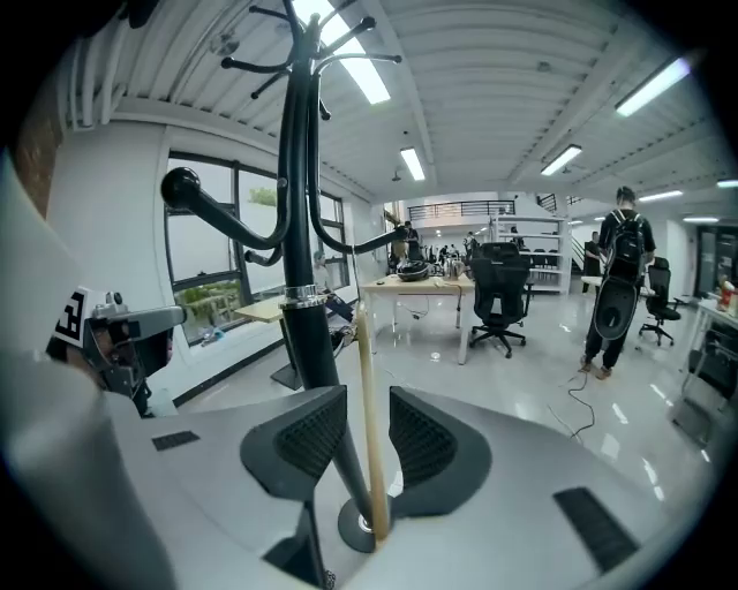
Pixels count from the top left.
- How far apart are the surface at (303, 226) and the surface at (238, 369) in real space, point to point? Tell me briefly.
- 2.26 m
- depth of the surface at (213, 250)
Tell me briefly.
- I'd say 1.60 m.
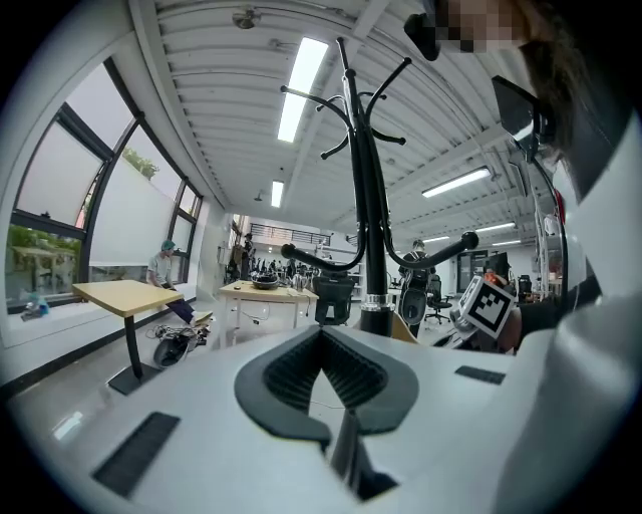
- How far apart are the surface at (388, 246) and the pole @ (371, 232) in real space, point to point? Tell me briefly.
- 0.04 m
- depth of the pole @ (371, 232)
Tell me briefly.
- I'd say 0.23 m.
